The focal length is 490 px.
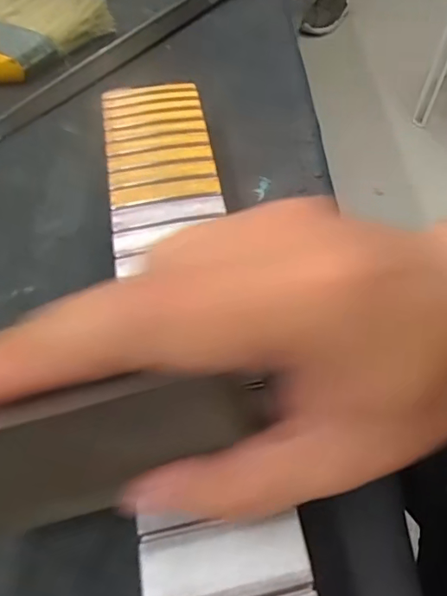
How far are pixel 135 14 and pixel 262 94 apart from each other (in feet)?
0.531

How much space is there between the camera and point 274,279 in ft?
0.348

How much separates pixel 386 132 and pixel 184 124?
57.87 inches

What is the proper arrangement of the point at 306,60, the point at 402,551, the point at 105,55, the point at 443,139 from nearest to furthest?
the point at 402,551 < the point at 105,55 < the point at 443,139 < the point at 306,60

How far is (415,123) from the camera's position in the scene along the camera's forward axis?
5.180 feet

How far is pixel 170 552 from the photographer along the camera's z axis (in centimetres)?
15.3

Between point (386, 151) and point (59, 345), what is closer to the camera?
point (59, 345)

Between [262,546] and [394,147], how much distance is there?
1624 millimetres

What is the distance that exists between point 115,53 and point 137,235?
0.679 ft

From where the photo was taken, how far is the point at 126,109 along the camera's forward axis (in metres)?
0.295

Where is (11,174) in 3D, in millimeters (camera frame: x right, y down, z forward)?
(-124, -73, 306)

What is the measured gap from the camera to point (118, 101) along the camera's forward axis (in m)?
0.300

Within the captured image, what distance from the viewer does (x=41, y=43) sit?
0.367 metres

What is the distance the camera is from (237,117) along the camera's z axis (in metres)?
0.327

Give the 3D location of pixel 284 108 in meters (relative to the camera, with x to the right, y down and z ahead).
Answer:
(0.044, -0.131, 0.340)

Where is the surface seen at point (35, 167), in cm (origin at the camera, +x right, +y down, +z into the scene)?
(-11.2, -7.9, 31.1)

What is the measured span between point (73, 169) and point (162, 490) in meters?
0.226

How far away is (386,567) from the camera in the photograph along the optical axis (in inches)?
6.88

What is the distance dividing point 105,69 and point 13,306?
20.7 cm

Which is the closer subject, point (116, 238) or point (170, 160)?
point (116, 238)

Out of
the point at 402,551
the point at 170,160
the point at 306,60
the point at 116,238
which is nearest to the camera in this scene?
the point at 402,551

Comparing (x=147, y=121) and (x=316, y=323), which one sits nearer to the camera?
(x=316, y=323)

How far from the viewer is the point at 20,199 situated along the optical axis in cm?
29.1
